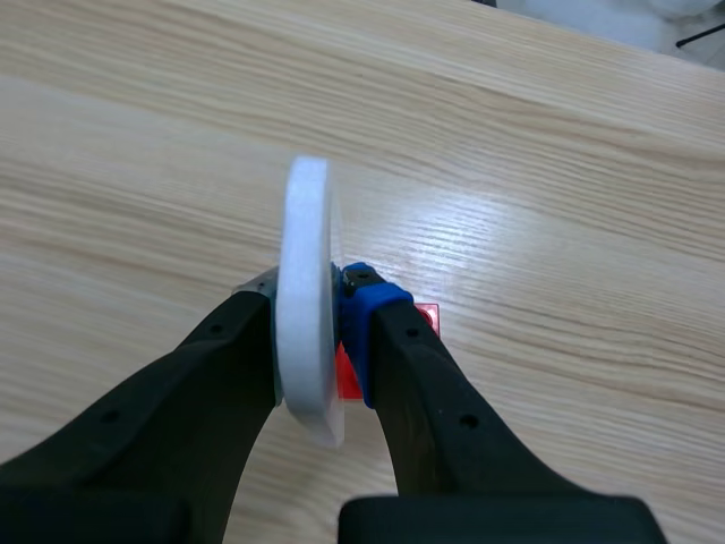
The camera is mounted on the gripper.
camera range to the surface at (x=681, y=194): 27 centimeters
greater camera distance (the white disc at pixel (x=307, y=329), the surface at (x=707, y=478)): the surface at (x=707, y=478)
true distance the surface at (x=681, y=194) to the white disc at pixel (x=307, y=329): 28 centimeters
est. distance the surface at (x=546, y=44) to the surface at (x=198, y=196): 25 centimeters
